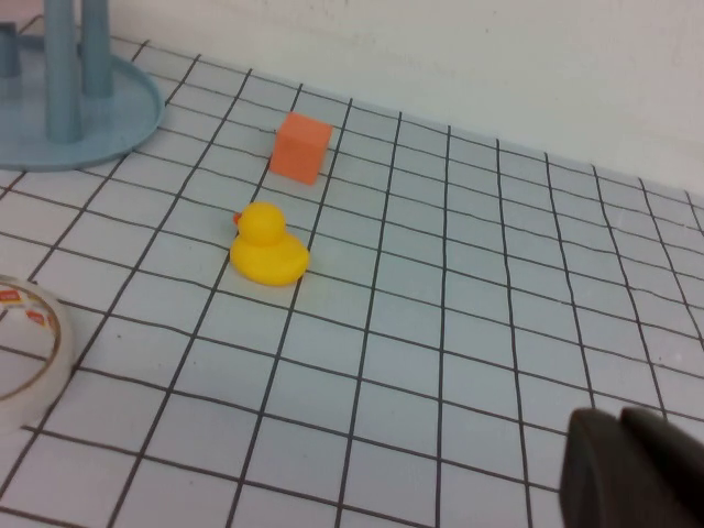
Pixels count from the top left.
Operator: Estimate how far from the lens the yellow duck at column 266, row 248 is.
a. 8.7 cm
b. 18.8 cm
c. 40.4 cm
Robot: c
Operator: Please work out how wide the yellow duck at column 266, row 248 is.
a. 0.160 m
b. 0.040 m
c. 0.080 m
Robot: b
